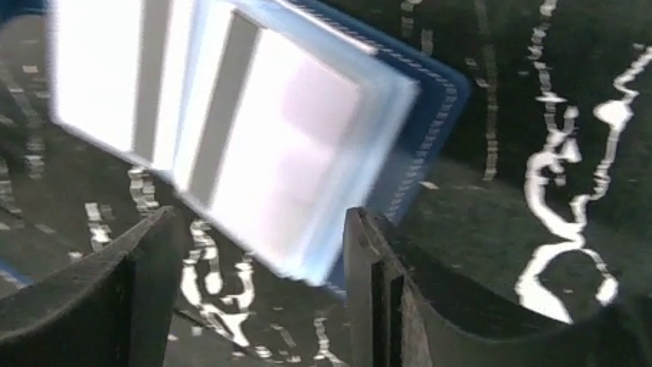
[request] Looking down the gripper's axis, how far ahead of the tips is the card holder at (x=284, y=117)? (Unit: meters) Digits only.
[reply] 0.042
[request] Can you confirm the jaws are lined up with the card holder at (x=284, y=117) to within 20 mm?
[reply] Yep
